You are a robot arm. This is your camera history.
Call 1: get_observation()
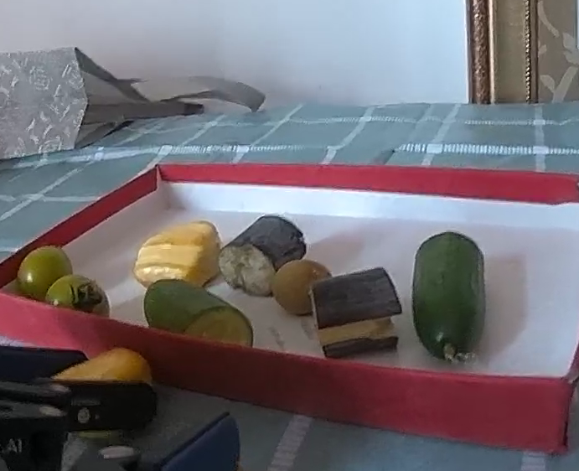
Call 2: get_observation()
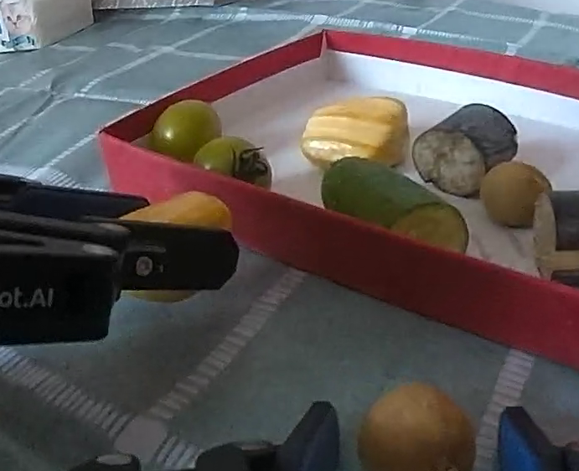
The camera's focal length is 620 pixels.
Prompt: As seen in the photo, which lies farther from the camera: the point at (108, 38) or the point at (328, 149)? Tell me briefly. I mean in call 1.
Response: The point at (108, 38), I'd say.

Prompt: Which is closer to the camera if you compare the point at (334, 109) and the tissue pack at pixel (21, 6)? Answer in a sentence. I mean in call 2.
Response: The point at (334, 109) is closest.

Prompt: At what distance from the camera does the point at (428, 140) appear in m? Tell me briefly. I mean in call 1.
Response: Close to 0.546 metres.

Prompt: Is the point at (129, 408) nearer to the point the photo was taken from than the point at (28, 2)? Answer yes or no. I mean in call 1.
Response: Yes.

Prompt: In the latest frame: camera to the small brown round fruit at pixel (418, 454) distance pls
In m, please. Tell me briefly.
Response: Maybe 0.121 metres.

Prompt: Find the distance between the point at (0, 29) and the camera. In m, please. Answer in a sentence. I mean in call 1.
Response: The camera is 1.038 metres from the point at (0, 29).

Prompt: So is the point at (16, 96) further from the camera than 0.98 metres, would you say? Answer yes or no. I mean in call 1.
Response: No.

